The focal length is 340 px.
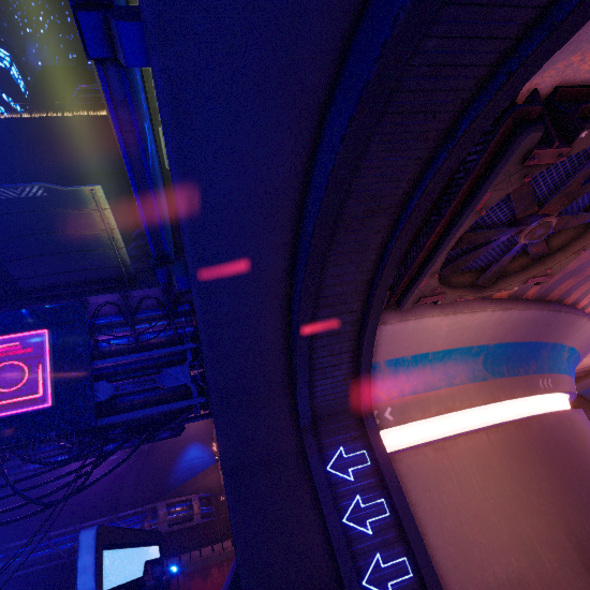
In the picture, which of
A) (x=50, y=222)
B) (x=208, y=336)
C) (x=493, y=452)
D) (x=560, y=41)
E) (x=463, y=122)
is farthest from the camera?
(x=493, y=452)

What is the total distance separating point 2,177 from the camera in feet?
200

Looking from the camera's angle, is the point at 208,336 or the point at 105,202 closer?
the point at 208,336

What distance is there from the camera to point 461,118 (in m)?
5.77

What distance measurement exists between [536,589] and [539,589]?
78 mm

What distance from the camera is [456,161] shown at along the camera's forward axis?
6372 mm

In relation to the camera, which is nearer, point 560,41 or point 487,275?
point 560,41

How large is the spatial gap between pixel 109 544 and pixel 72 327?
838cm

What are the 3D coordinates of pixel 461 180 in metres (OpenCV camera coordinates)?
(3.41, -2.33, 7.28)

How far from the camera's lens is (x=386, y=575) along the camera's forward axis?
9.17 m

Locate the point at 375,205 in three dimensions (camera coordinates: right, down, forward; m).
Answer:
(1.67, -1.85, 7.26)

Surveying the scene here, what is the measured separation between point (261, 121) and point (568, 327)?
1781cm

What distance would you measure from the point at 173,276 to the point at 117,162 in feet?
229

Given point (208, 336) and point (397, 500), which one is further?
point (397, 500)

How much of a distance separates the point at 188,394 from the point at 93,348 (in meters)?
4.20

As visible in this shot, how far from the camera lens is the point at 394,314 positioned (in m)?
11.2

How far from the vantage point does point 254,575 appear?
345 inches

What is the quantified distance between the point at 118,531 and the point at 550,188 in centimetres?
1144

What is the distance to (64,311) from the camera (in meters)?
11.6

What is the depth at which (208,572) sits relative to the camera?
26.1 m

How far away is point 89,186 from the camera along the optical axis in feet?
31.0

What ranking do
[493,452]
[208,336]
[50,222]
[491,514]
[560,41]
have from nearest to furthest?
[560,41]
[208,336]
[50,222]
[491,514]
[493,452]

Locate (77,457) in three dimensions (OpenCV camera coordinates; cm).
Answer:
(-754, 565, 1143)
